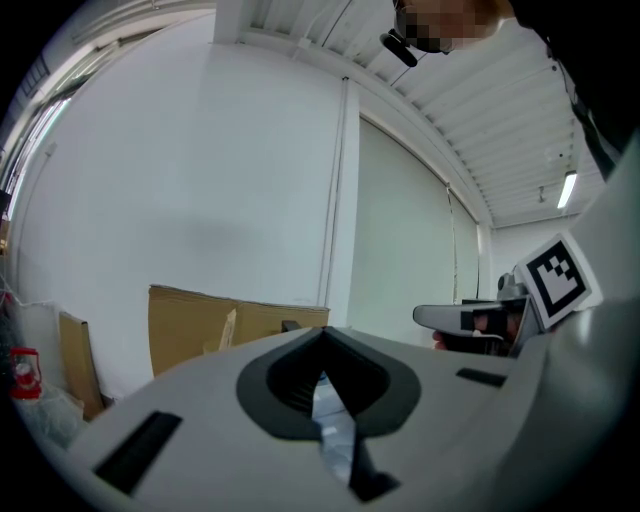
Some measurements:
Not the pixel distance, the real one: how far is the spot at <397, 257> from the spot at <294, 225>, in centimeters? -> 75.9 cm
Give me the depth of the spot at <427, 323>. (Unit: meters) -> 0.148 m
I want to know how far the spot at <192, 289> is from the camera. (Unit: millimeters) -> 373 mm
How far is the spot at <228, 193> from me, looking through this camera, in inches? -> 17.4 in
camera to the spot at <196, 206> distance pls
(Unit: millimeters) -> 394 mm
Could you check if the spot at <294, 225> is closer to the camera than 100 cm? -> Yep
